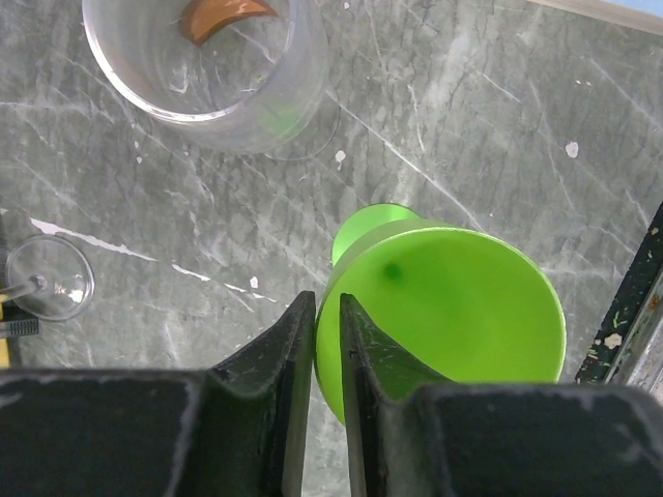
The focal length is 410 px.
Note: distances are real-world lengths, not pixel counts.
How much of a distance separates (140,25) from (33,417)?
127mm

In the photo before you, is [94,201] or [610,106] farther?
[94,201]

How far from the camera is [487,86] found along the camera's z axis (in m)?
0.271

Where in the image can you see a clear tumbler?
(202, 67)

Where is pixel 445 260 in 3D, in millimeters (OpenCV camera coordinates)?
(46, 4, 162)

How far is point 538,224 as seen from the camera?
0.939 ft

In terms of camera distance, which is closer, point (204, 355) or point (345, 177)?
point (345, 177)

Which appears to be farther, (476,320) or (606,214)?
(606,214)

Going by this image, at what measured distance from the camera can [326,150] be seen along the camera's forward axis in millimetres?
284

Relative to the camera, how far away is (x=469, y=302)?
16.6 cm

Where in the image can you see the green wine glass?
(445, 300)

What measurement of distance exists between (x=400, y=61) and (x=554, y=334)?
0.209 m

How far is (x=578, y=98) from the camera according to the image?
10.61 inches

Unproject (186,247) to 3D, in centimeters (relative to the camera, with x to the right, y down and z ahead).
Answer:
(-10.7, -0.2, 30.2)

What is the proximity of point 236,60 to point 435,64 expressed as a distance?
13.5 cm

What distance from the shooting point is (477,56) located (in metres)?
0.268

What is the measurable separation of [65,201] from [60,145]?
41 mm

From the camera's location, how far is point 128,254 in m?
0.305

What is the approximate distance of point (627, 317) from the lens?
0.307 metres
